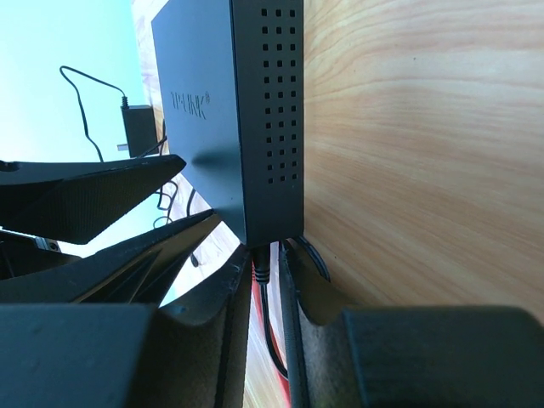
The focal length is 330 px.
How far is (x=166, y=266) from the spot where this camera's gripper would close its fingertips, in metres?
0.055

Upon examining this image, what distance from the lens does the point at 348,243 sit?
0.108 m

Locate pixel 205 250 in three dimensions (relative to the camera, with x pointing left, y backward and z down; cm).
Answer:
(6.3, -33.0, 4.8)

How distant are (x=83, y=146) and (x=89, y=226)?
0.491 m

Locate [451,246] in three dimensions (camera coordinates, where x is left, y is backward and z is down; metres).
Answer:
(-0.041, -0.073, 0.010)

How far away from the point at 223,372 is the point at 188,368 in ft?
0.062

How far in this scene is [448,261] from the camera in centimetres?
7.4

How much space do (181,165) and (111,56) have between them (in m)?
0.488

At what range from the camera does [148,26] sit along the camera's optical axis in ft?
1.273

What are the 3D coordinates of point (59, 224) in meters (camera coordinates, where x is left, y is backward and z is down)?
(0.106, -0.166, 0.011)

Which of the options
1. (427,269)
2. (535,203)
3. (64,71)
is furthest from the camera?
(64,71)

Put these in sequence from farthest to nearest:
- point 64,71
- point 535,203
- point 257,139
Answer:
point 64,71, point 257,139, point 535,203

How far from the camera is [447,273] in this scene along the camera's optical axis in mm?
75

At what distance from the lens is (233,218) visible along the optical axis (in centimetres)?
13.6

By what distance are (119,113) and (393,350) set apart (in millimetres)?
659

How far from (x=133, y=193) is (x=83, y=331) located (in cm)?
16.1

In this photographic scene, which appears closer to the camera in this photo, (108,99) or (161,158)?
(161,158)

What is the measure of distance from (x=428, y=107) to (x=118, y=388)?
7.5 cm

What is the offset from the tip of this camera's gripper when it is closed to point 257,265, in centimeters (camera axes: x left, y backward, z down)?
(0.3, 0.4, 0.7)

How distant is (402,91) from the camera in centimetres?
7.7

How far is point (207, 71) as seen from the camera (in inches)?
5.02

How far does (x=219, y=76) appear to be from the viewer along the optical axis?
11.7cm

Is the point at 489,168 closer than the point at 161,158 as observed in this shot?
Yes

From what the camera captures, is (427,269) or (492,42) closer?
(492,42)

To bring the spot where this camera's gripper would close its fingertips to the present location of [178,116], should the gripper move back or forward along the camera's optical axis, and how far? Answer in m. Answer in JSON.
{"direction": "forward", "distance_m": 0.042}

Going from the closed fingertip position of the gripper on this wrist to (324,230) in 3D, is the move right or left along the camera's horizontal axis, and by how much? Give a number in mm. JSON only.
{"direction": "right", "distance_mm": 21}

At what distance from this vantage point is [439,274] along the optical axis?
77 millimetres
